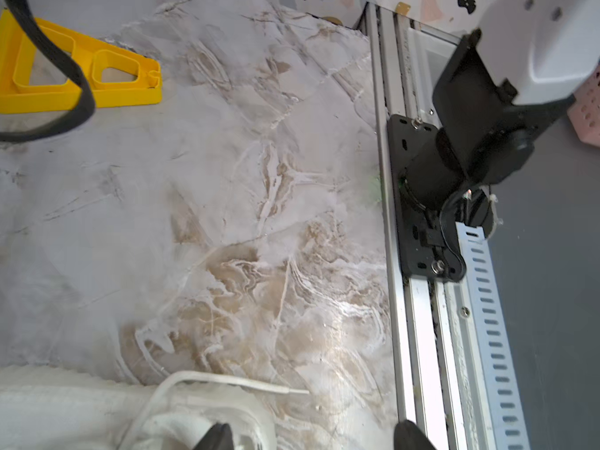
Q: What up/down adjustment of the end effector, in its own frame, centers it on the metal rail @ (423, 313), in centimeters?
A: The gripper should go 8.4 centimeters down.
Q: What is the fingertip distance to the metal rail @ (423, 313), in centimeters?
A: Around 22.8 centimeters to the metal rail @ (423, 313).
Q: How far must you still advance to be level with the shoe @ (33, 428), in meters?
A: Still 0.039 meters.
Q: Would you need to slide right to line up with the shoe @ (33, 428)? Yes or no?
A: no
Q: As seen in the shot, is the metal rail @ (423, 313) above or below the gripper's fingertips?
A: In the shot, the metal rail @ (423, 313) is above the gripper's fingertips.
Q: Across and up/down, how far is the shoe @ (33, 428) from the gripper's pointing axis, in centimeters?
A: Shift 14.4 centimeters left and 5.0 centimeters down.
